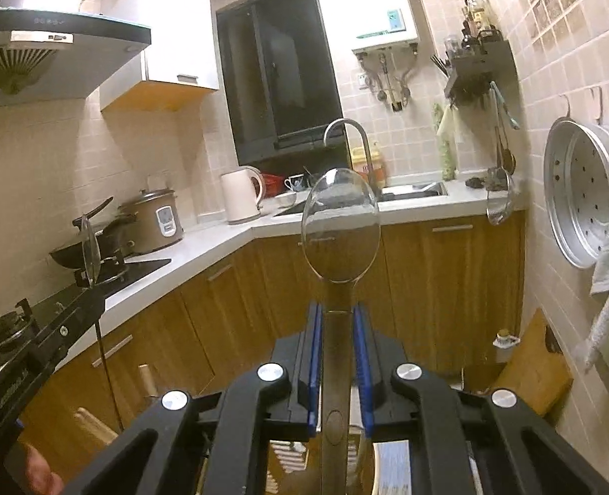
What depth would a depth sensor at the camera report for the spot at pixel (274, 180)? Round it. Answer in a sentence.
Relative to the camera, the spot at pixel (274, 180) sits at a depth of 175 centimetres.
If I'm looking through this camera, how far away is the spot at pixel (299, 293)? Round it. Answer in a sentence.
Measured from the camera, the spot at pixel (299, 293) is 128 centimetres away.
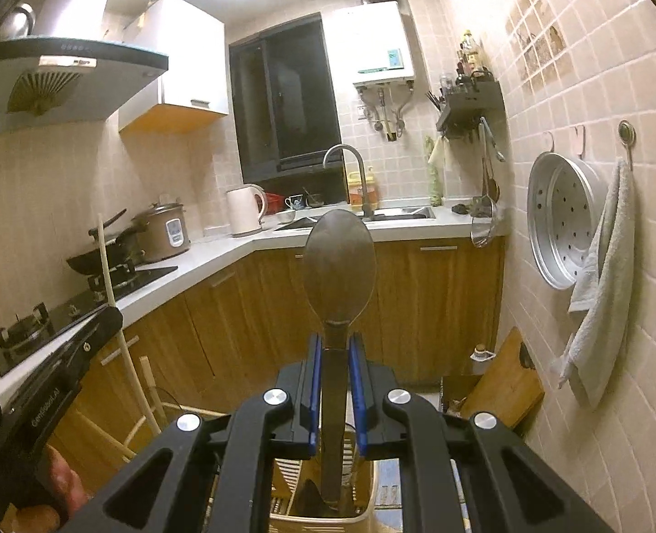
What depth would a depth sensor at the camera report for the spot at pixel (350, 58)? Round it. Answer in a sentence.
Relative to the camera, the spot at pixel (350, 58) sits at a depth of 123 centimetres.
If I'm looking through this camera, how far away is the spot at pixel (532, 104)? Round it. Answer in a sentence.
Measured from the camera, the spot at pixel (532, 104) is 48 centimetres away.
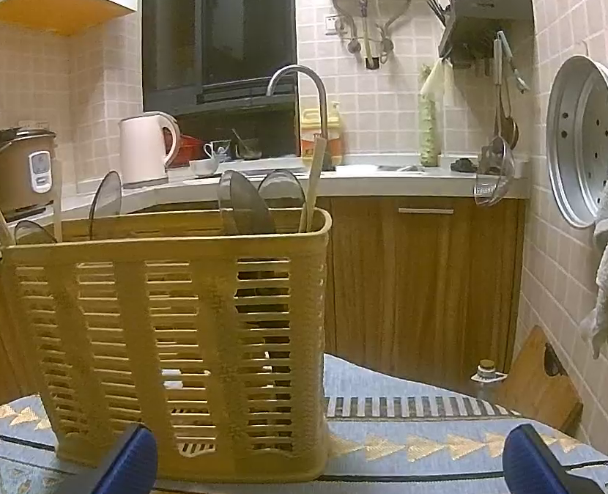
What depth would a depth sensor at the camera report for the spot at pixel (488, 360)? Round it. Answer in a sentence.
Relative to the camera, the spot at pixel (488, 360) sits at a depth of 118 centimetres.
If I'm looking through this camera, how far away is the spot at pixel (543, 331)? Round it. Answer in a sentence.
Measured from the camera, the spot at pixel (543, 331) is 92 centimetres away.
